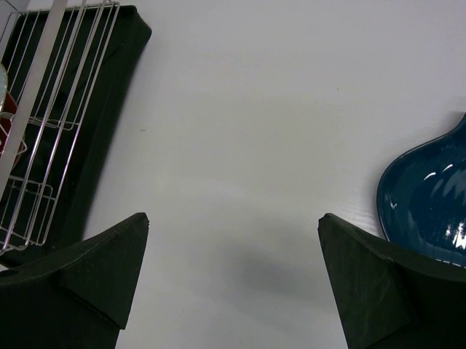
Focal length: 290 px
How far does the arm still need to advance before the fingertips are even with the plate at (421, 190)? Reply in plain English.
Roughly 79mm.
Is the plate at (421, 190) right of the gripper or left of it? Reply in plain English.
Should be right.
How far should the hand move laterally to line up with the dish rack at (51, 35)? Reply in plain English.
Looks like 209mm left.
The dish rack: still ahead of the fingertips after they advance 600mm in the direction they face?
no
